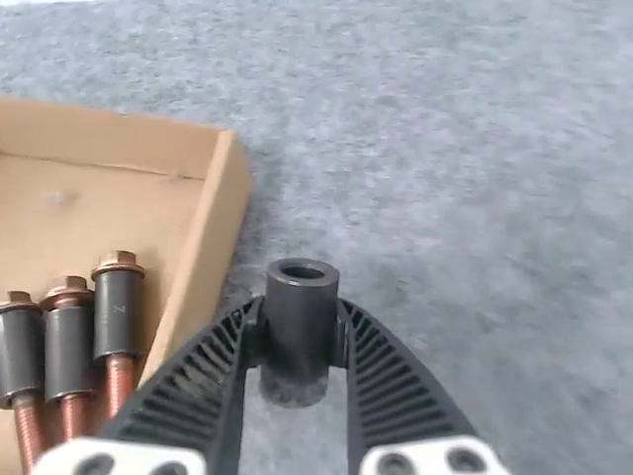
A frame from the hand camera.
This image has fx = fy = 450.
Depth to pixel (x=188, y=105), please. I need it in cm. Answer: About 27.4 centimetres from the camera.
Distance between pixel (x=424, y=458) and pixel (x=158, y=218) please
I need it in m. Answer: roughly 0.193 metres
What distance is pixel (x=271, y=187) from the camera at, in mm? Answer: The depth is 242 millimetres.
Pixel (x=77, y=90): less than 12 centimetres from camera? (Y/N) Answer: N
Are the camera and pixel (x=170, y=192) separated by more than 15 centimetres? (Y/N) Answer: Y
